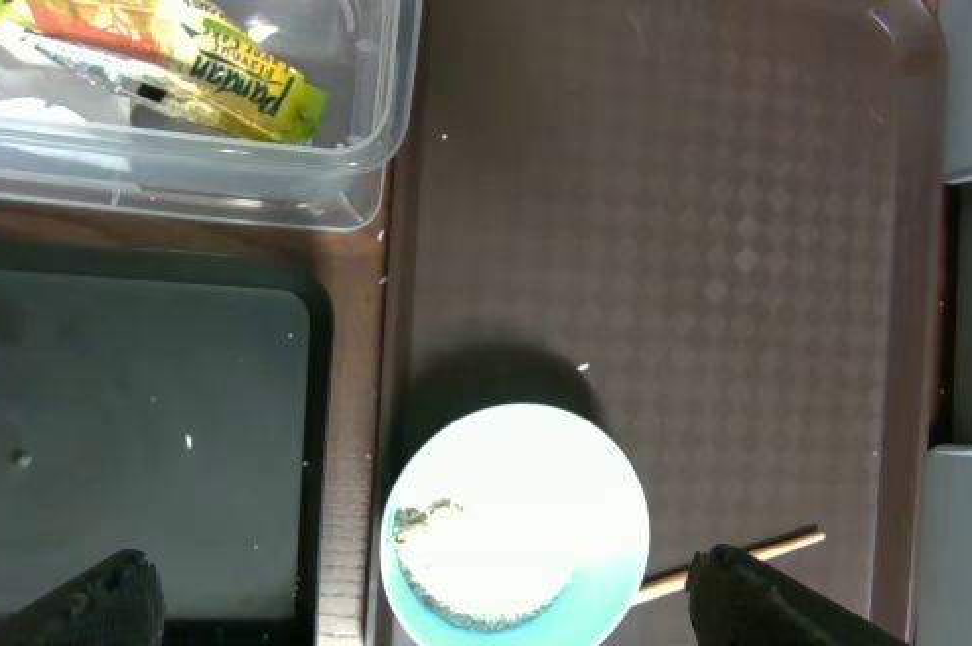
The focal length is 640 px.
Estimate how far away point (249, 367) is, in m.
0.301
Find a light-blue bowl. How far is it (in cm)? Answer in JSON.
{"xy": [523, 450], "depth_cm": 30.7}
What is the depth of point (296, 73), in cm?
28.9
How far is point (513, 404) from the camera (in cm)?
32.3
